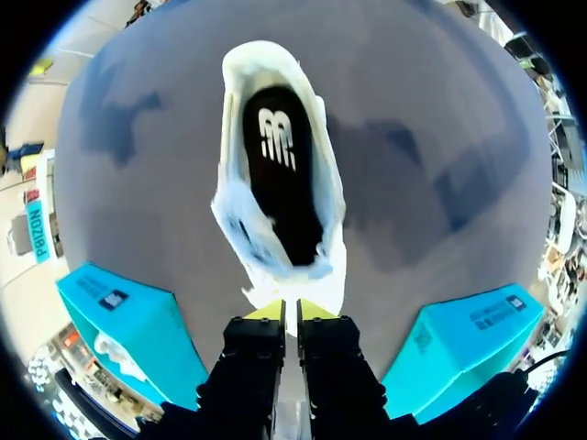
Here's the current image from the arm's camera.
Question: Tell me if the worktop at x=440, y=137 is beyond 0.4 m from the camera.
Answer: Nope.

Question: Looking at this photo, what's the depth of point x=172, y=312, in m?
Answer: 0.258 m.

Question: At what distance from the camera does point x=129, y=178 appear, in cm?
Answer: 22.5 cm.

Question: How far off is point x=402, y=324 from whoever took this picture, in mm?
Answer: 251 mm.

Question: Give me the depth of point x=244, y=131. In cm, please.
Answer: 16.1 cm.

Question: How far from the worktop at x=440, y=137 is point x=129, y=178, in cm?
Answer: 45.9 cm.

